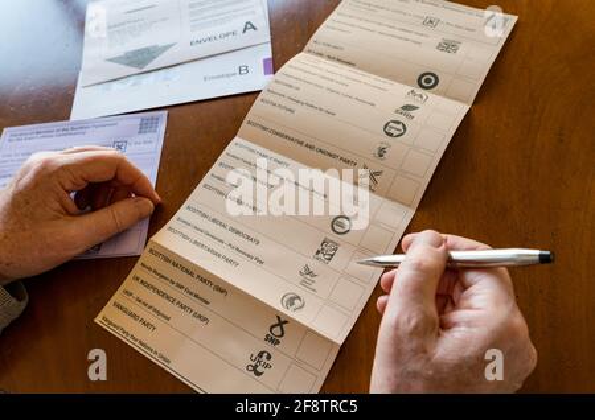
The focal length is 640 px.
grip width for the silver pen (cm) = 1.0
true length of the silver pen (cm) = 12.7
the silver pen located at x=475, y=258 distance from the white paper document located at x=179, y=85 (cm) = 34.1
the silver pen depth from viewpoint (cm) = 42.3
